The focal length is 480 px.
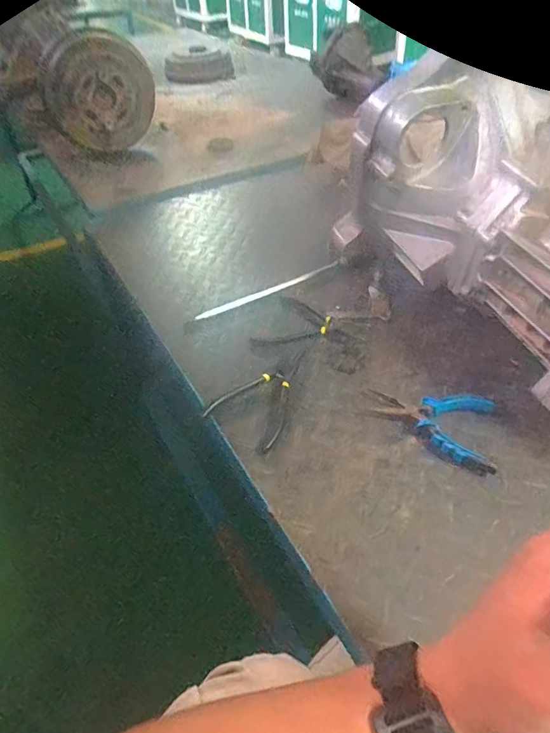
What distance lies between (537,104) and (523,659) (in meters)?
0.569

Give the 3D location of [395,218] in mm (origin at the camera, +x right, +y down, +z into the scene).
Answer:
(158, -193, 629)

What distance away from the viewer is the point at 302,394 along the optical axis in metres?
0.583

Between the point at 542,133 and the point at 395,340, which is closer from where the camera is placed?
the point at 542,133

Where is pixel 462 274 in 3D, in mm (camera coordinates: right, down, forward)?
(229, -113, 589)

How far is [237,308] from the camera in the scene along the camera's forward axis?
69.0cm

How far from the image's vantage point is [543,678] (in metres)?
0.200

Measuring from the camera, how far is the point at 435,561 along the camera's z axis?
1.438 feet

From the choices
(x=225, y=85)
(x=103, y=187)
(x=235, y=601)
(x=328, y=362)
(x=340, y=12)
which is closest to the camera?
(x=235, y=601)

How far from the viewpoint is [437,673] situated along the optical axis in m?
0.246

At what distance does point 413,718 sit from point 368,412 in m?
0.353

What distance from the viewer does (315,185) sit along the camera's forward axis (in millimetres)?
910

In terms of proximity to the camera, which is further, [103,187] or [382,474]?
[103,187]

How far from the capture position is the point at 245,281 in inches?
30.10

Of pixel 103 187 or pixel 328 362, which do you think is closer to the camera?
pixel 328 362

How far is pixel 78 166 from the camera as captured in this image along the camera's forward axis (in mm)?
1015

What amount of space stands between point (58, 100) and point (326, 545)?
0.909 m

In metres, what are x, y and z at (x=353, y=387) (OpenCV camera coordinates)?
(0.097, 0.026, 0.595)

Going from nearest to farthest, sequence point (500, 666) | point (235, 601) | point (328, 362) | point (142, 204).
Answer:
point (500, 666) → point (235, 601) → point (328, 362) → point (142, 204)

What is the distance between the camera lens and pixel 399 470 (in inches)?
19.99

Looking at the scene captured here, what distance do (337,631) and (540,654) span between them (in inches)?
9.22

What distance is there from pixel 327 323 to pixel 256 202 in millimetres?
364

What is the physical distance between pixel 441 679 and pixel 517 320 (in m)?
0.439
